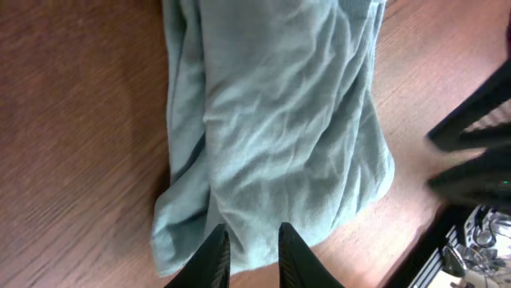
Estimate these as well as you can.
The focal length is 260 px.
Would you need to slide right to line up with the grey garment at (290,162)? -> Yes.
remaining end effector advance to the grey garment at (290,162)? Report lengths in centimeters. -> 6.2 centimeters.
